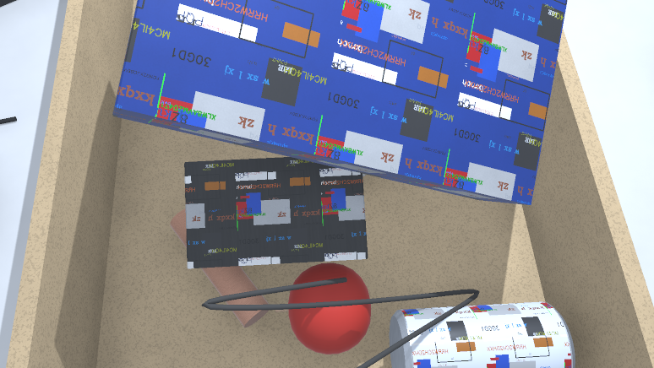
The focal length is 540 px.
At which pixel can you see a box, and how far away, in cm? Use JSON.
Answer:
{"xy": [272, 213], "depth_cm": 37.6}

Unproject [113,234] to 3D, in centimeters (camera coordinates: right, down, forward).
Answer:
(-18.9, 4.5, 46.9)

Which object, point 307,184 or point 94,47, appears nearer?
point 307,184

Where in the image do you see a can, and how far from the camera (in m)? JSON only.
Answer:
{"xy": [483, 349], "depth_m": 0.381}

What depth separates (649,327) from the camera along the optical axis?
34.3cm

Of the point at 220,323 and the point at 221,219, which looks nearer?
the point at 221,219

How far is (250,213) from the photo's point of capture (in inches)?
14.76

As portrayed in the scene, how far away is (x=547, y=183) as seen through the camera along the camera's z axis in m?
0.452

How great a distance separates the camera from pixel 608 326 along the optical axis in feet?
1.233

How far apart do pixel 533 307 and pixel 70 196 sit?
13.91 inches

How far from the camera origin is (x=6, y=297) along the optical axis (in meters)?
0.444

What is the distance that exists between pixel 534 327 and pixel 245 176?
234 millimetres

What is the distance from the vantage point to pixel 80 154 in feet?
1.338

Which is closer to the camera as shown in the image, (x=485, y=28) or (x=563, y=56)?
(x=485, y=28)

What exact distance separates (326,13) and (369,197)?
22.1 cm

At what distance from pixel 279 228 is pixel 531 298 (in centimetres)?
23.7

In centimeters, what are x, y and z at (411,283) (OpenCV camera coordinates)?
(7.2, 8.6, 46.6)

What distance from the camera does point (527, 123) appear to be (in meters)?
0.372

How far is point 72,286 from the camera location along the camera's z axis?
1.253ft
